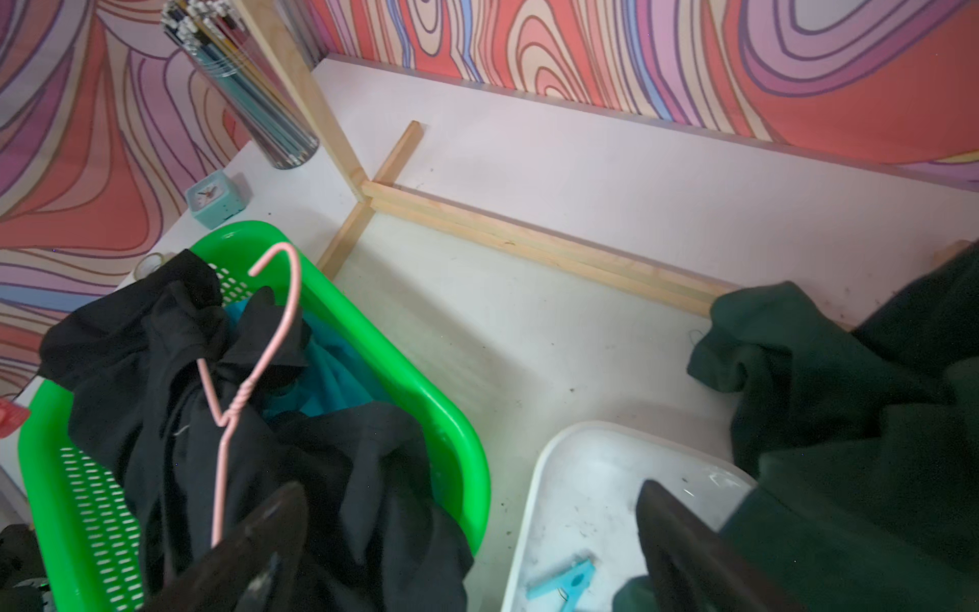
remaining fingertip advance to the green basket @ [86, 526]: 9.9 centimeters
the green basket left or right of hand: Left
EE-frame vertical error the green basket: Down by 17.0 centimeters
